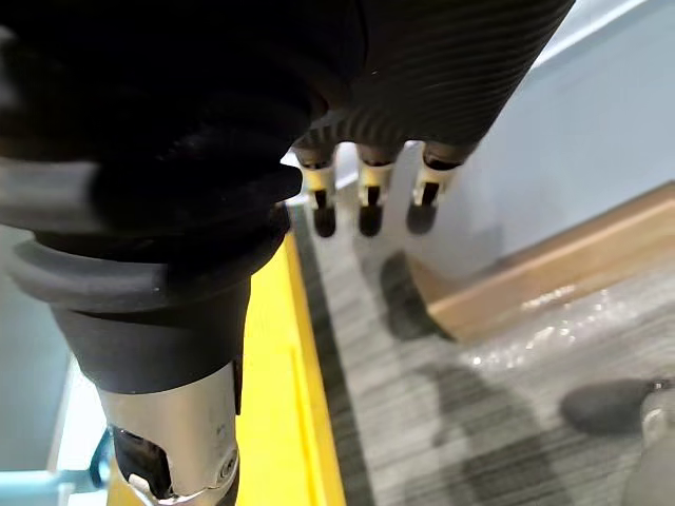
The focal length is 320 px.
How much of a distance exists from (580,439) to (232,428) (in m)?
0.52

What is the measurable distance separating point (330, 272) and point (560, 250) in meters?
0.45

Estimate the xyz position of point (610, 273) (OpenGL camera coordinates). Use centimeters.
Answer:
(40.0, -1.3, -45.2)

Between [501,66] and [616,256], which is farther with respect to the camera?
[616,256]

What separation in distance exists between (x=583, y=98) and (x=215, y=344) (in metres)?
0.31

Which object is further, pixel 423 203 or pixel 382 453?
pixel 382 453

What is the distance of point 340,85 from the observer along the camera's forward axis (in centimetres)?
6.4

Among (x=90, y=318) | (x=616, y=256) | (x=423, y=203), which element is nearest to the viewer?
(x=90, y=318)

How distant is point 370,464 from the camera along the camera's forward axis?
547 millimetres

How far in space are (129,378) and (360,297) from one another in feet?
2.01

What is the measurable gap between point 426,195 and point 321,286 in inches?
23.84

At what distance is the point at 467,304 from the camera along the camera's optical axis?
454mm

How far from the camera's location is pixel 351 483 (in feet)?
1.82

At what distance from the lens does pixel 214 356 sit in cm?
8.0

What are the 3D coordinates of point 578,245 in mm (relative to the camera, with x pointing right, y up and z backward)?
(296, 23, -378)

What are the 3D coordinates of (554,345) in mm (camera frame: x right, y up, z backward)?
(331, -119, -469)

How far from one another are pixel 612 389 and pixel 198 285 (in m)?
0.56

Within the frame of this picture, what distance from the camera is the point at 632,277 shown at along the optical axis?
444 mm

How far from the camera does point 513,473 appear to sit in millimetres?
451

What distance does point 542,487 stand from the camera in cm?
42.9

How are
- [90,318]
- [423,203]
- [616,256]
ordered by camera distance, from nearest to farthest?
1. [90,318]
2. [423,203]
3. [616,256]

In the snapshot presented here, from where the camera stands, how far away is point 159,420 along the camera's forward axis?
79 millimetres

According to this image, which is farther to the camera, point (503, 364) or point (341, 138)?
point (503, 364)
